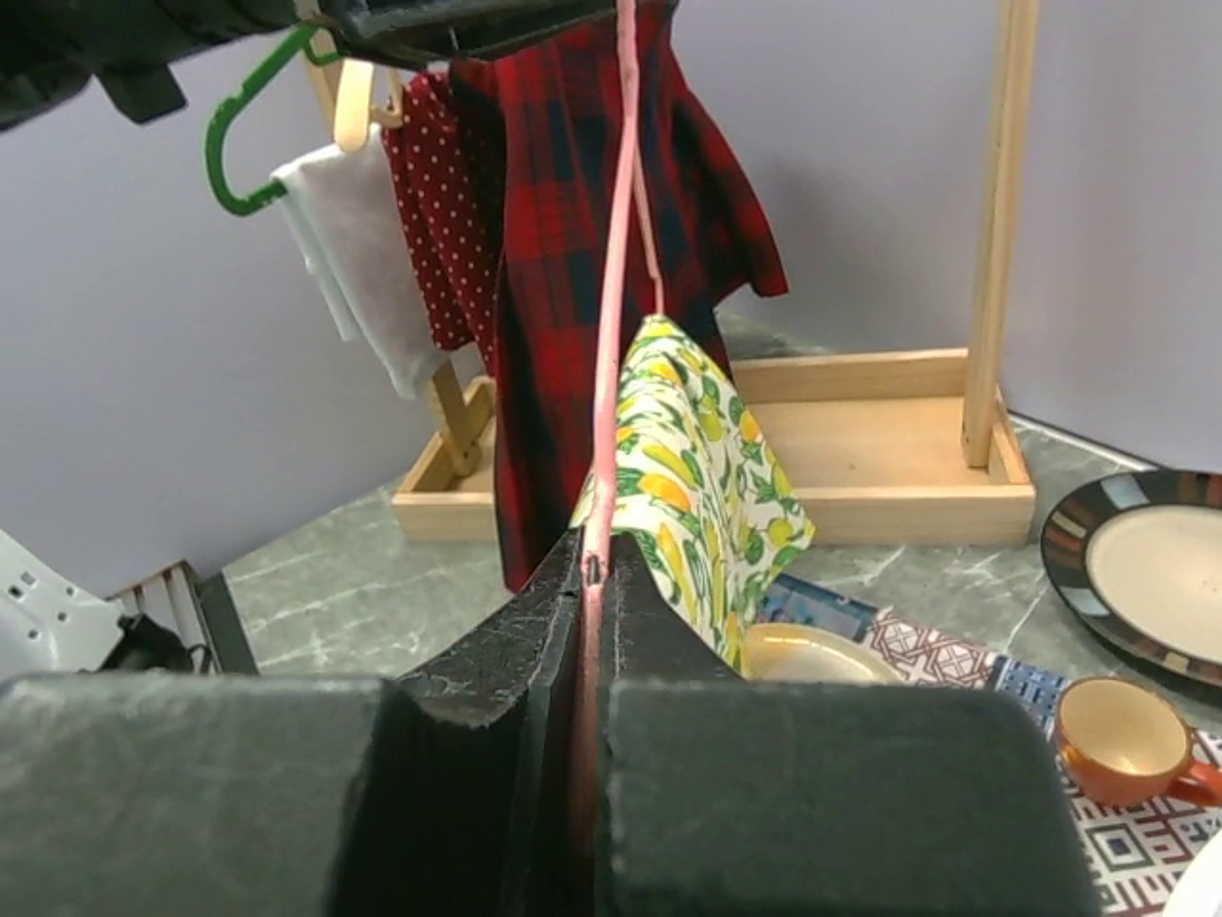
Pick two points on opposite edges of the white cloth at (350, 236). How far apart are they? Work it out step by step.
Actual span: about 18.3 cm
Edge pixels: (324, 147), (392, 380)
Apparent span = sqrt((392 - 324)^2 + (380 - 147)^2) = 243 px
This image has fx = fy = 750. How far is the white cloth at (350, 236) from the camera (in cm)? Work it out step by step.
Distance from the camera = focal length * actual span / apparent span = 750 * 18.3 / 243 = 56.5 cm
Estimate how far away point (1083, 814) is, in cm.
43.1
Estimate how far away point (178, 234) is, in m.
0.67
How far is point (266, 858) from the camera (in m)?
0.03
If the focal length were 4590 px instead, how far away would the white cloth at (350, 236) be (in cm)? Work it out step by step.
Distance from the camera = focal length * actual span / apparent span = 4590 * 18.3 / 243 = 345.7 cm
